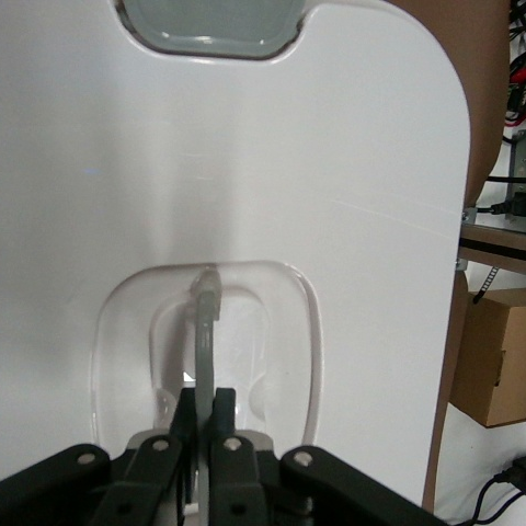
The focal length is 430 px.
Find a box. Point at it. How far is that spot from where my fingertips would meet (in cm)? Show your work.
Where the fingertips would meet: at (206, 428), depth ≈ 16.4 cm
Box: at (518, 366), depth ≈ 54.9 cm
Forward = object depth − fingertip depth = 54.9 − 16.4 = 38.5 cm
Right of the fingertips ≈ 38.3 cm
Down from the fingertips ≈ 6.7 cm
Distance = √(forward² + right² + down²) = √(38.5² + 38.3² + 6.7²) = 54.7 cm
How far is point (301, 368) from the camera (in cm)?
18.5
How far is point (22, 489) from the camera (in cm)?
9.8
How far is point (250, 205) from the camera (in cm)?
16.1
